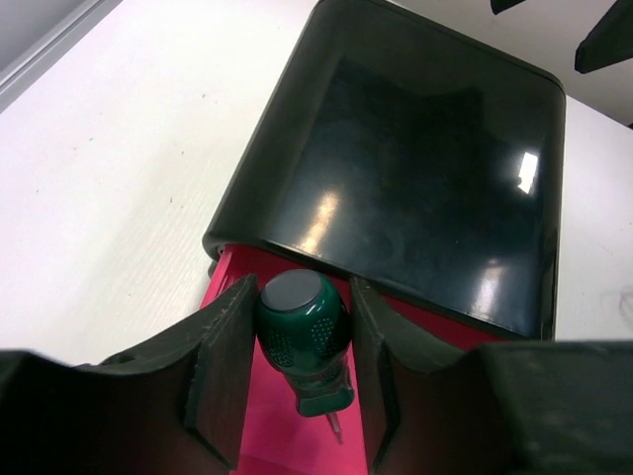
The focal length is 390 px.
Nearer to camera: the point at (51, 265), or the point at (498, 210)? The point at (498, 210)
How far does the point at (65, 208) sit from the point at (327, 173)? 26.9 centimeters
What is the distance between the camera and the point at (310, 30)? 24.9 centimeters
What's farther from the viewpoint: the point at (327, 173) or the point at (83, 307)? The point at (83, 307)
Estimate depth: the point at (433, 190). 20.7 centimeters
